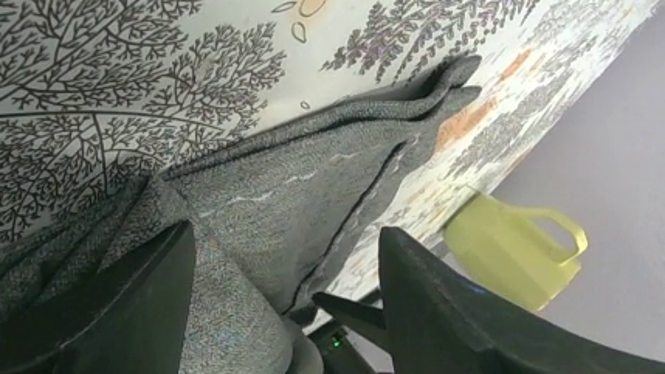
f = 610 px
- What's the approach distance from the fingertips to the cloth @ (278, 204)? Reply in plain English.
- In the gripper's forward direction, the gap from the tips to the cloth @ (278, 204) measures 29 mm.
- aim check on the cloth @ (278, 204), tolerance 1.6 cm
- no
